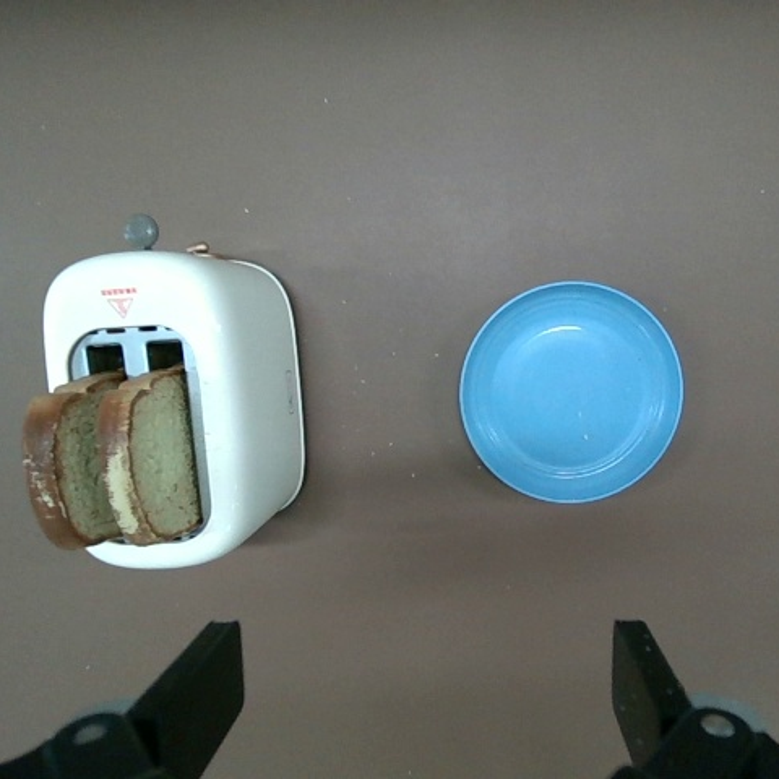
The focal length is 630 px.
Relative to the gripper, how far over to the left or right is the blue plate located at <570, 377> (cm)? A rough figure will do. 10 centimeters to the right.
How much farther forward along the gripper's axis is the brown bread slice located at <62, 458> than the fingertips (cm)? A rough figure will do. 21 centimeters.
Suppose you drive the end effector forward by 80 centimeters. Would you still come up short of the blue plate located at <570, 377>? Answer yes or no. No.
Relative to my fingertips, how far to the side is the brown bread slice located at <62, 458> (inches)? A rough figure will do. 9 inches to the left.
